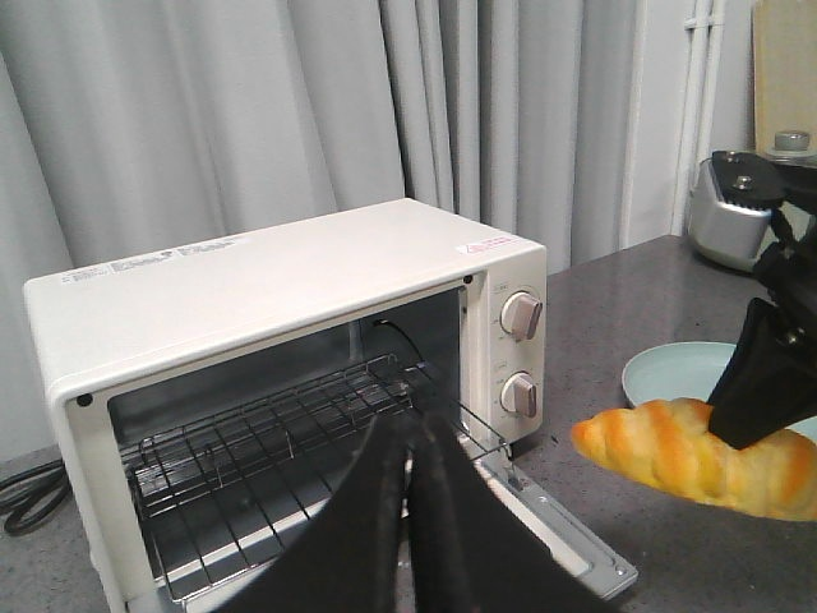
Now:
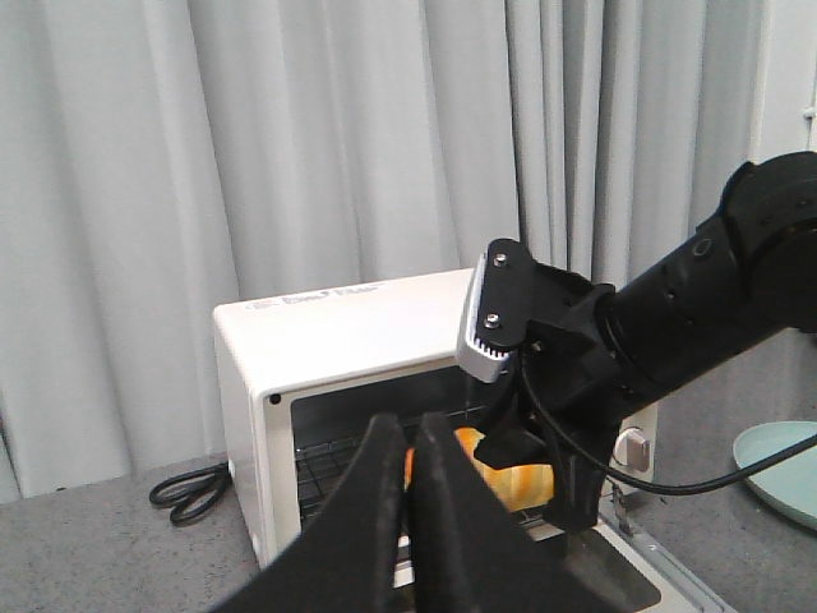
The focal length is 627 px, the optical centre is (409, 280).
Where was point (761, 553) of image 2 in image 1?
[651, 486]
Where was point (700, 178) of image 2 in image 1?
[584, 95]
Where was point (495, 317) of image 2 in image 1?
moved
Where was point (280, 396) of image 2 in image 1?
[91, 396]
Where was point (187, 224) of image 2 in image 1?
out of view
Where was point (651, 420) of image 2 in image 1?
[538, 358]
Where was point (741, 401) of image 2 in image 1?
[629, 325]
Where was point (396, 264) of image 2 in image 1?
[262, 210]
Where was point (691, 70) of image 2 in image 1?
out of view
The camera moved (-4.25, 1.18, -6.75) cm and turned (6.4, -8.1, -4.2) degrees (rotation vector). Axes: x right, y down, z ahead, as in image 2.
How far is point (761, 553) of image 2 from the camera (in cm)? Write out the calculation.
Match in image 1: (651, 486)
Lens distortion: small
With the camera's turn undone = (651, 486) rotated by (-6.4, 8.1, 4.2) degrees = (754, 608)
Shift in y = 608 - 553 = 55 px
Pixels from centre = 608 - 280 = 328 px
Depth = (focal length * move down - pixels from centre * move ahead) / shift = (627 * 1.18 - 328 * (-6.75)) / 55 = (739.86 - (-2214)) / 55 = 2953.86 / 55 = 53.7 cm
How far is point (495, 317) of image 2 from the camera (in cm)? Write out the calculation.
Match in image 1: it moved, so can't triangulate
Depth ≈ 29.4 cm
